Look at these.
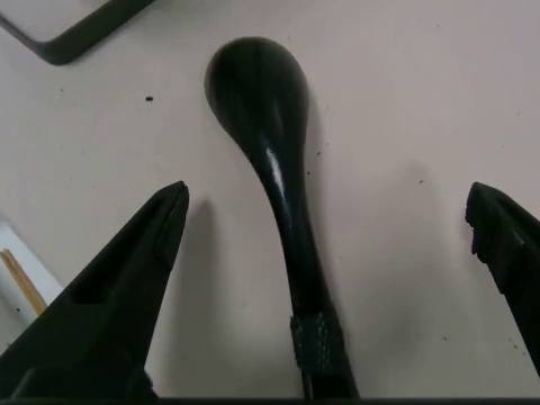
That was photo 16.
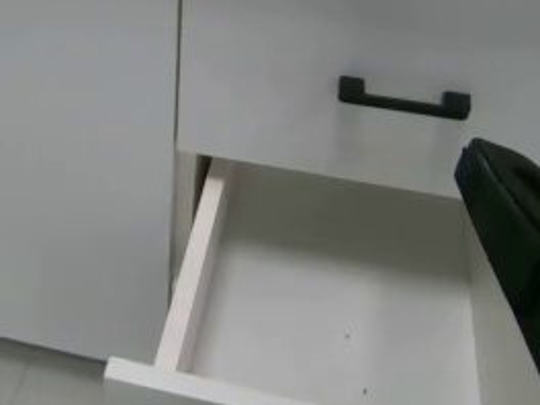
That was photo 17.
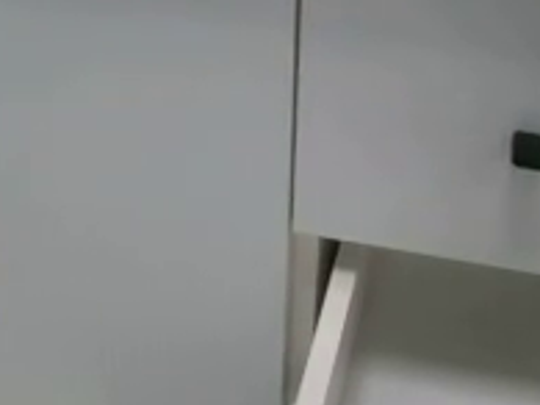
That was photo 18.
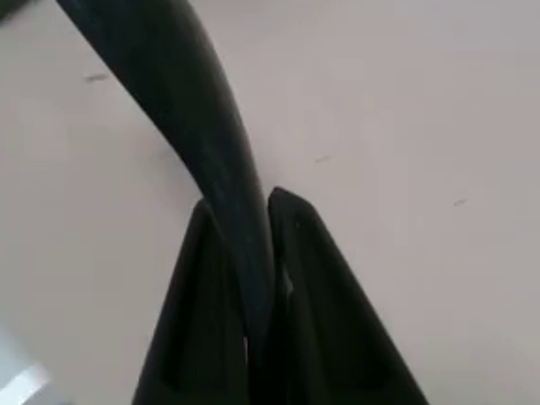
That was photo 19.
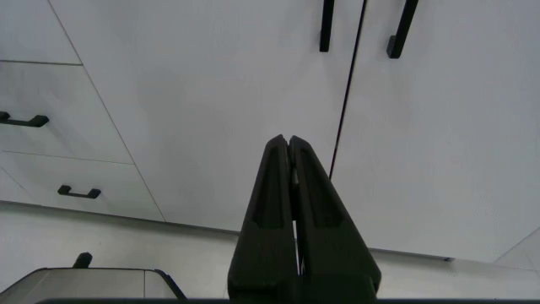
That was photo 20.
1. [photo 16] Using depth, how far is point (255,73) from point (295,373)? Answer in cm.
~10.4 cm
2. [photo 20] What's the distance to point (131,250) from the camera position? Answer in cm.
~75.8 cm
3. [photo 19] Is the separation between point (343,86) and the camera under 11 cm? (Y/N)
N
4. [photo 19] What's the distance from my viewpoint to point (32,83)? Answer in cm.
~18.6 cm
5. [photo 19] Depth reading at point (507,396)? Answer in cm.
~17.4 cm
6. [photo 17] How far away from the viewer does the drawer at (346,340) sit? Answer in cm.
~71.4 cm
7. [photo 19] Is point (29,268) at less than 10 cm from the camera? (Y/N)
N
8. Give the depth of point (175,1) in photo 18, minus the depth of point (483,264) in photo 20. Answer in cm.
-15.7 cm
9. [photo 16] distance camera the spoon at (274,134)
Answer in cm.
~12.3 cm
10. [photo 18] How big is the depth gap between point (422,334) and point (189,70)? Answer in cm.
~20.9 cm
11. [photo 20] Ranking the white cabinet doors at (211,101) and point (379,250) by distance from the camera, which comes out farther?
Point (379,250)
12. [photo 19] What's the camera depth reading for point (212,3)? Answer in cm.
~21.2 cm
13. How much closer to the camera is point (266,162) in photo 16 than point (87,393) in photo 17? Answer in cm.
84.8 cm
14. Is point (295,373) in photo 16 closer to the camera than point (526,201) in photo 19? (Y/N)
Y
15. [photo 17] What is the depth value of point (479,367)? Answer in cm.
~70.7 cm
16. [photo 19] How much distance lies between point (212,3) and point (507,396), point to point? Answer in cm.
~15.4 cm
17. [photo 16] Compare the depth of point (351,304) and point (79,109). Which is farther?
Point (79,109)
